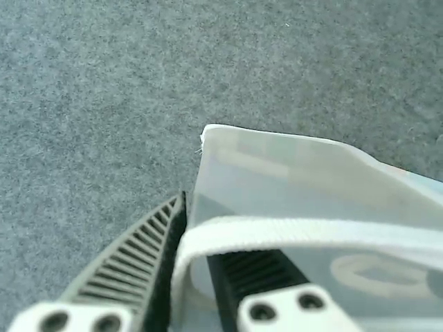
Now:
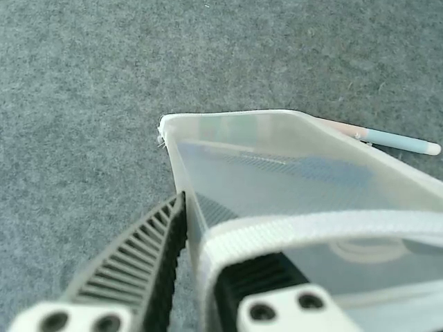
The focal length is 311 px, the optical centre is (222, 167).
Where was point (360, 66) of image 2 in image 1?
[423, 113]
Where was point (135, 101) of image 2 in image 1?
[201, 100]
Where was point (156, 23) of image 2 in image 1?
[236, 30]
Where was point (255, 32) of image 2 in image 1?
[328, 59]
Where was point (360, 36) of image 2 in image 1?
[428, 84]
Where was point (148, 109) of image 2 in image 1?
[212, 111]
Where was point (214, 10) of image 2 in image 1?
[293, 30]
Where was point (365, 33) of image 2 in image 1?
[432, 82]
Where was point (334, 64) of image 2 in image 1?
[398, 106]
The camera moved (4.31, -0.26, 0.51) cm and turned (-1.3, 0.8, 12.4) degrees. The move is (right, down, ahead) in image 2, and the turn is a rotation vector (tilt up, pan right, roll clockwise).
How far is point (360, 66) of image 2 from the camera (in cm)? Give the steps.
In image 1: (423, 113)
Lens distortion: small
Without the rotation = (423, 113) rotated by (1.3, -0.8, -12.4) degrees = (401, 65)
Shift in x = 401 - 360 = 41 px
Pixels from centre = 401 - 222 = 179 px
Depth = (focal length * move right - pixels from centre * move ahead) / shift = (311 * 4.31 - 179 * 0.51) / 41 = (1340.41 - 91.29) / 41 = 1249.12 / 41 = 30.5 cm
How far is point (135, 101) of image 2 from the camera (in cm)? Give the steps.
In image 1: (201, 100)
Lens distortion: small
Without the rotation = (201, 100) rotated by (1.3, -0.8, -12.4) degrees = (182, 99)
Shift in x = 182 - 135 = 47 px
Pixels from centre = 182 - 222 = -40 px
Depth = (focal length * move right - pixels from centre * move ahead) / shift = (311 * 4.31 - (-40) * 0.51) / 47 = (1340.41 - (-20.4)) / 47 = 1360.81 / 47 = 29.0 cm
